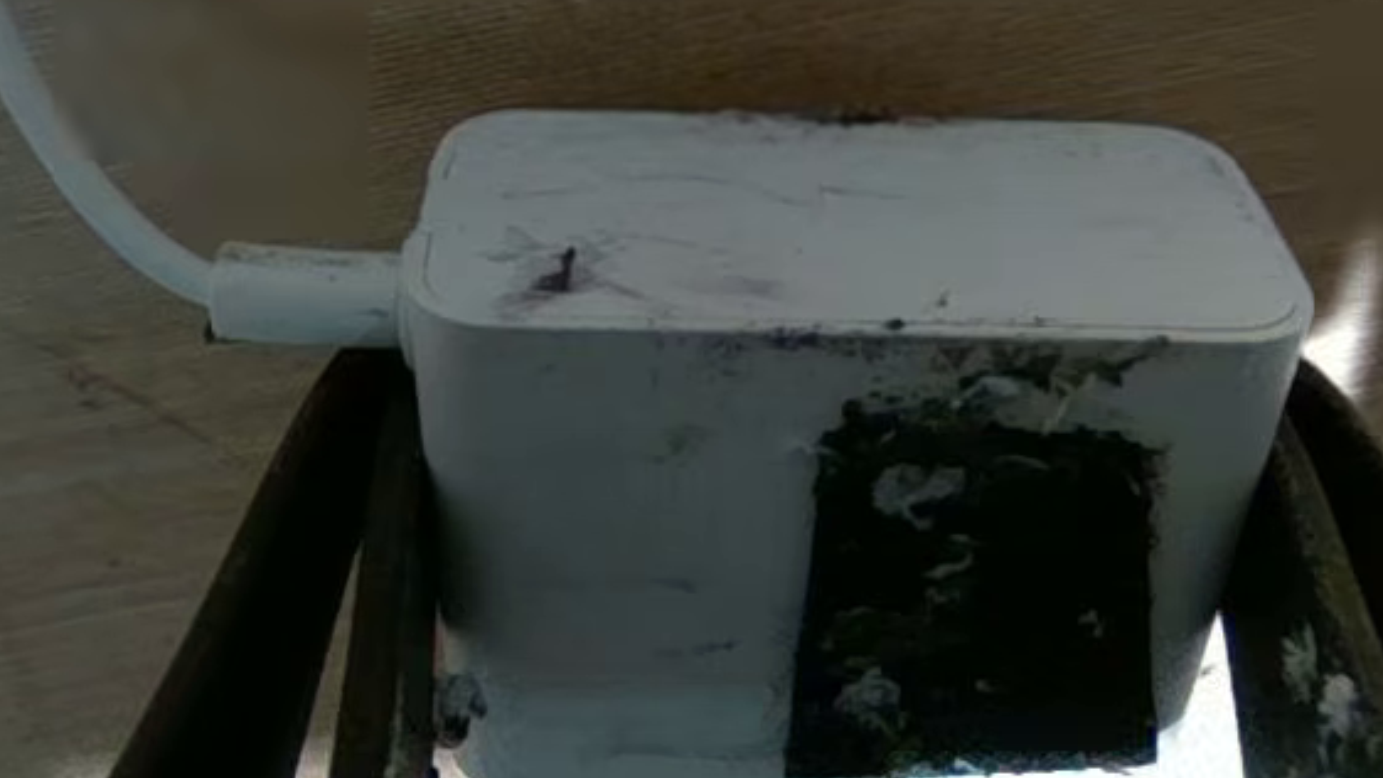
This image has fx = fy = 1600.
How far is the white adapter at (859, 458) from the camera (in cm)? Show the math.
Physical span: about 5.4 cm
Edge pixels: (426, 451), (1260, 466)
Span in the image = sqrt((1260 - 426)^2 + (466 - 451)^2) = 834 px
Depth = focal length * physical span / span in the image = 1600 * 5.4 / 834 = 10.4 cm
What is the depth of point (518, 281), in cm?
10.0
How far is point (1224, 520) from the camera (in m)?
0.105
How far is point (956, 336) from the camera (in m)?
0.097
